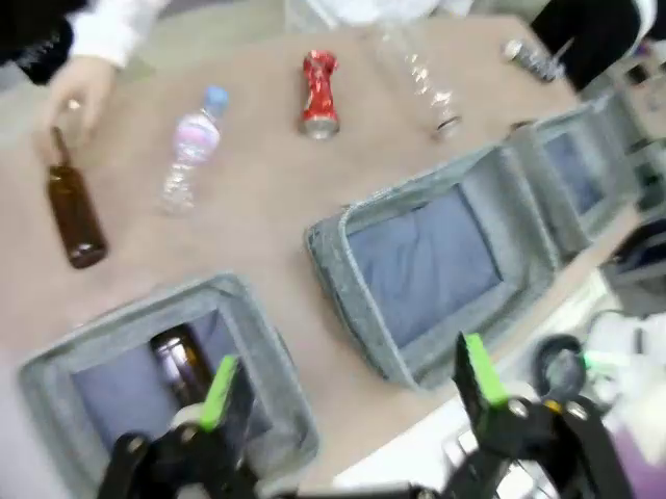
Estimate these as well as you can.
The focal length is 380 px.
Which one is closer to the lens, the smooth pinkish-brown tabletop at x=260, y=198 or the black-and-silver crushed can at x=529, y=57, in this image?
smooth pinkish-brown tabletop

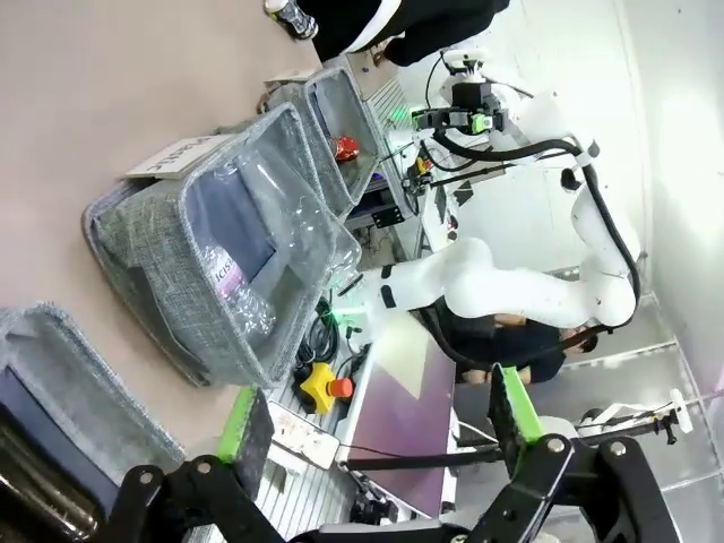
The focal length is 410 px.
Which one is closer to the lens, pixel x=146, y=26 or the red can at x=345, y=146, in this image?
pixel x=146, y=26

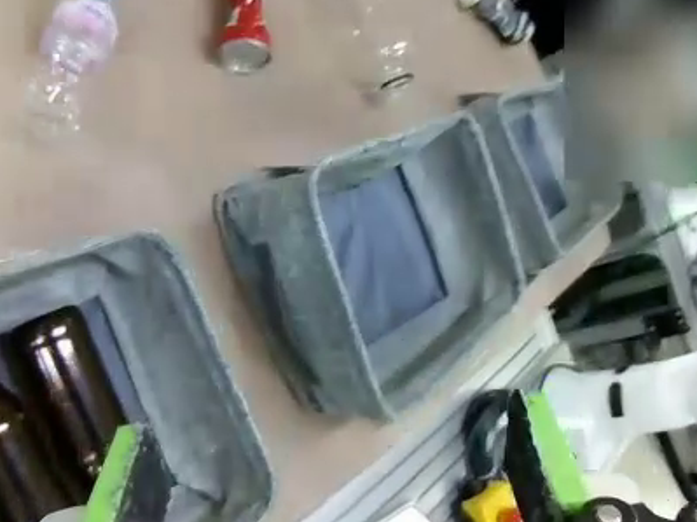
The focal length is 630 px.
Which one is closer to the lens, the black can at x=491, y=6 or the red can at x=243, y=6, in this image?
red can

